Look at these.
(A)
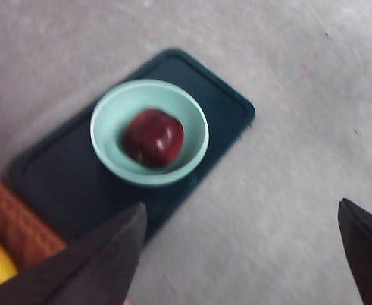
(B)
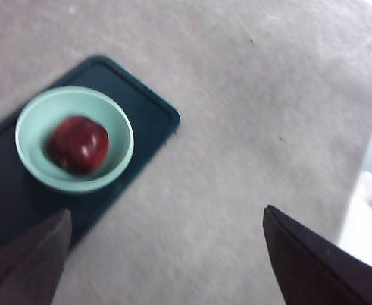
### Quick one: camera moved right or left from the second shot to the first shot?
left

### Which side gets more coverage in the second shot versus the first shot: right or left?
right

